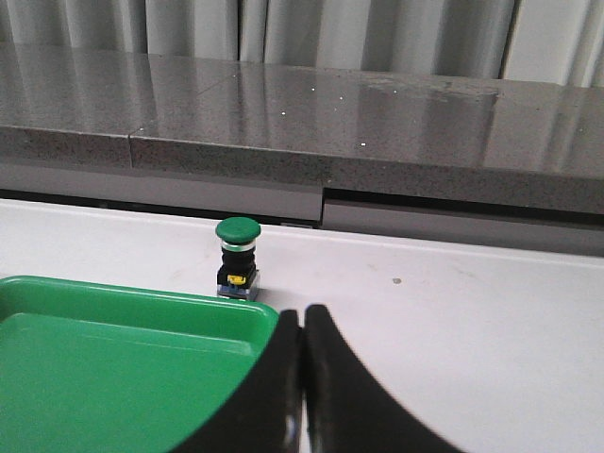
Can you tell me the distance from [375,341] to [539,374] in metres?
0.127

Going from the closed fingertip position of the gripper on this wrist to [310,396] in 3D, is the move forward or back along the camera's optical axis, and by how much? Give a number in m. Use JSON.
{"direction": "back", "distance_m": 0.026}

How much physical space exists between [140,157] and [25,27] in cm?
75.7

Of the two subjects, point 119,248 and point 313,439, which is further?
point 119,248

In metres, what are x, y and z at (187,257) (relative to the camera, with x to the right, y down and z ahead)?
(-0.118, 0.044, 0.489)

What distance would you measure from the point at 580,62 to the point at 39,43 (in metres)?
1.155

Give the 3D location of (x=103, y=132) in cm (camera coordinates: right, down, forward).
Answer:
(-22.4, -9.5, 53.6)

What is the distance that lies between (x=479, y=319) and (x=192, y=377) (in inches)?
10.02

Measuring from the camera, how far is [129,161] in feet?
1.766

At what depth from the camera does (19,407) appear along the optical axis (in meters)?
0.307

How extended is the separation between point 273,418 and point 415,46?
3.251 ft

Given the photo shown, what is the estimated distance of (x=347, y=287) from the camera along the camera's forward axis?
1.486 ft

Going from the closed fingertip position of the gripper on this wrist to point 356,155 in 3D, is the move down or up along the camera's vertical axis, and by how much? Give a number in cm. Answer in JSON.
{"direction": "up", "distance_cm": 9.9}

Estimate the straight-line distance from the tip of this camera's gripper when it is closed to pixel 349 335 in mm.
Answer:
287

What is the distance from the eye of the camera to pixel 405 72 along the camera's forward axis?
3.223ft

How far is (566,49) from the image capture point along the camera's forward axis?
93.1 cm

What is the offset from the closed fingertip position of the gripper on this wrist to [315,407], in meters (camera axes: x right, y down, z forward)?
(0.000, 0.000, -0.039)

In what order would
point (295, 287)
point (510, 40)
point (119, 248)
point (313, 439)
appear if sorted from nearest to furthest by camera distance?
point (313, 439) < point (295, 287) < point (119, 248) < point (510, 40)

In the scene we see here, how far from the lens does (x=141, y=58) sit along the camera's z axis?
97.7 cm

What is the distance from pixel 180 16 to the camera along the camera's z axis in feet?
3.282

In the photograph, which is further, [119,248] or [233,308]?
[119,248]

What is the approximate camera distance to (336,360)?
0.281 ft

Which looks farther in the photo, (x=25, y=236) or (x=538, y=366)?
(x=25, y=236)

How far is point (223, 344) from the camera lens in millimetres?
371

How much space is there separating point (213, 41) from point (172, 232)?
611mm

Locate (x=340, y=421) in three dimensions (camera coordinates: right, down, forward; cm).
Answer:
(0.6, 3.0, 6.7)

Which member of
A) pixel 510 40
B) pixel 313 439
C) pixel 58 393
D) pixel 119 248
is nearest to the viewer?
pixel 313 439
